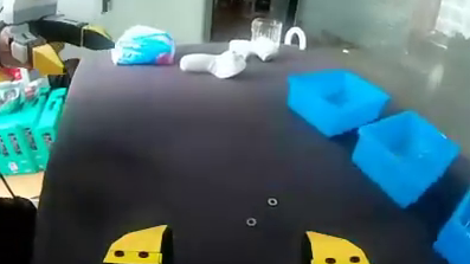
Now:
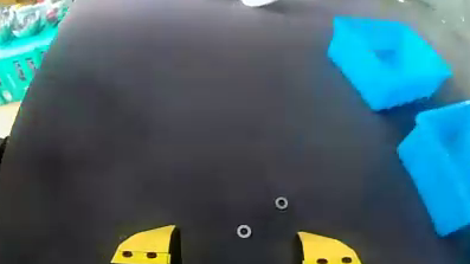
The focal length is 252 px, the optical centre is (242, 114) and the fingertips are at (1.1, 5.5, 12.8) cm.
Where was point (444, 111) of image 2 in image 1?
[383, 123]
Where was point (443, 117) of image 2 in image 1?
[383, 127]
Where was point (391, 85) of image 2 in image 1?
[339, 116]
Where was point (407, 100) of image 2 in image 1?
[355, 125]
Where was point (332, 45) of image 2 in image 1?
[289, 97]
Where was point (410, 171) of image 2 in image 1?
[364, 170]
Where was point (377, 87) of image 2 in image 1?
[327, 119]
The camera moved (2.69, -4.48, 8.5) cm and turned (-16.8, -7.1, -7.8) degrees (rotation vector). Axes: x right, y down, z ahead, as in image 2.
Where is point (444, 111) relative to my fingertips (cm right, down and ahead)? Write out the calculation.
Match in image 1: (383, 123)
Lens distortion: too large to triangulate
Estimated depth ~ 20.5 cm
Right of the camera ~ 21.7 cm
Down from the camera ~ -0.3 cm
From the fingertips = (right, down, depth) - fingertips = (21.7, -0.3, 20.5) - (1.1, 5.5, 12.8) = (20.6, -5.8, 7.7) cm
Would the fingertips close on that exact spot? no
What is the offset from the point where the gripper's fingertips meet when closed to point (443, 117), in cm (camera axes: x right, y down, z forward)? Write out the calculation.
Match in image 1: (383, 127)
Lens distortion: too large to triangulate
Estimated depth ~ 21.2 cm
Right of the camera ~ 22.2 cm
Down from the camera ~ 0.4 cm
From the fingertips = (right, down, depth) - fingertips = (22.2, 0.4, 21.2) - (1.1, 5.5, 12.8) = (21.1, -5.1, 8.4) cm
Would the fingertips close on that exact spot? no
